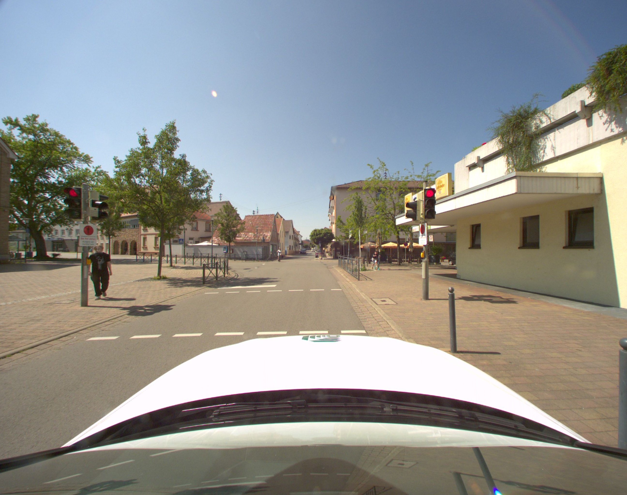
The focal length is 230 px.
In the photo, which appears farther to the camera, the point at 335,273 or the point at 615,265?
the point at 335,273

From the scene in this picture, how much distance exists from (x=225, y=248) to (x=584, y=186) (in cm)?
3554

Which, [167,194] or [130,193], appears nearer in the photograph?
[130,193]

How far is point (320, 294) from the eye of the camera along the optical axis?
740 centimetres

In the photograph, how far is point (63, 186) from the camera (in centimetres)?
2695

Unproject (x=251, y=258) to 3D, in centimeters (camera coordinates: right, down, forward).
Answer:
(-961, 181, 3401)

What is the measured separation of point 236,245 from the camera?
39.4 meters

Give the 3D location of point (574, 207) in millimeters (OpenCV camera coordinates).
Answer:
(6690, -994, 6121)

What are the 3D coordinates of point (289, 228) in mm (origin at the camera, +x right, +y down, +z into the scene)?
(-7019, -4219, 58087)

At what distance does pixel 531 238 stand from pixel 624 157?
2.83m

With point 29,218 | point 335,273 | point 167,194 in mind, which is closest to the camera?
point 167,194

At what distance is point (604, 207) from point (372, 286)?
6.20 meters

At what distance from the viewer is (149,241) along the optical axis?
41.7 m

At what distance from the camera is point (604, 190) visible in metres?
5.48

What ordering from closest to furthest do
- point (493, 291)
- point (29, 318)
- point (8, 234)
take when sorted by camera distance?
point (29, 318)
point (493, 291)
point (8, 234)

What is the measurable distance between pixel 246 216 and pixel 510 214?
1572 inches

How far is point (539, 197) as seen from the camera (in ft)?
20.6

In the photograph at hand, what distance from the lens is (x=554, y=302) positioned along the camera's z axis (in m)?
5.70

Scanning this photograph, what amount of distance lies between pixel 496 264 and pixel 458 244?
2247 mm

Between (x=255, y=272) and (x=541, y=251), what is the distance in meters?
15.1

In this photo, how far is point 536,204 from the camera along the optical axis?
7.12m

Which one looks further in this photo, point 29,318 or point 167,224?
point 167,224

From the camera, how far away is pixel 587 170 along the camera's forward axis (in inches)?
230
